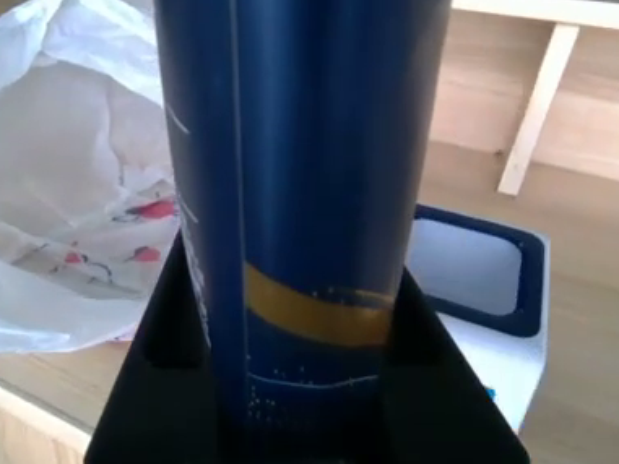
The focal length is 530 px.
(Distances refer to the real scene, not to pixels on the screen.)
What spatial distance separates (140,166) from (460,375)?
41.2cm

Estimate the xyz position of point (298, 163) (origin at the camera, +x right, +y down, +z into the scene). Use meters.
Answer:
(-0.001, -0.007, 0.052)

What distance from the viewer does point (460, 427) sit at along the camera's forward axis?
0.07 meters

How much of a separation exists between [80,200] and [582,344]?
36.5 cm

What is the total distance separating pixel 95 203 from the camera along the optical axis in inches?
15.74

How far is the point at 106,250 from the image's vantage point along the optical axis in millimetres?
352

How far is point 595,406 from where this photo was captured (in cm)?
31.1

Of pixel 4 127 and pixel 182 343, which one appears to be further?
pixel 4 127

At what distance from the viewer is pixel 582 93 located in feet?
1.67

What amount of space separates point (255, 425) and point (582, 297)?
1.219 feet

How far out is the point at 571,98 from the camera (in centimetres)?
51.6

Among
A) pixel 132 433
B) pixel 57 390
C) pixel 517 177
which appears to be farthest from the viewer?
pixel 517 177

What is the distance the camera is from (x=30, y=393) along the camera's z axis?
0.26 metres

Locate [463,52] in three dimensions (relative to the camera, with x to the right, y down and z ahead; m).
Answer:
(0.150, -0.177, 0.544)

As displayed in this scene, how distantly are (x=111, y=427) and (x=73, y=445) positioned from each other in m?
0.22

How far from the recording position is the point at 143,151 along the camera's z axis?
1.479 feet

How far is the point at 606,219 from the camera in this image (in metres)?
0.48

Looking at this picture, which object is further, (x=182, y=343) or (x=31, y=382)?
(x=31, y=382)

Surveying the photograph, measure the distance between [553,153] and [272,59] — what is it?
21.81 inches

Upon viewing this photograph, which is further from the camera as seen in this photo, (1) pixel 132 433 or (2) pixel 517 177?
(2) pixel 517 177

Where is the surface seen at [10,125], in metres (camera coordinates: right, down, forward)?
(-0.237, -0.085, 0.391)

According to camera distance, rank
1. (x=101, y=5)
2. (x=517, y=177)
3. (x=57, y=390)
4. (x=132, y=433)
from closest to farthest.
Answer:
(x=132, y=433) < (x=57, y=390) < (x=101, y=5) < (x=517, y=177)

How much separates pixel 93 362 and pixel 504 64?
458 mm
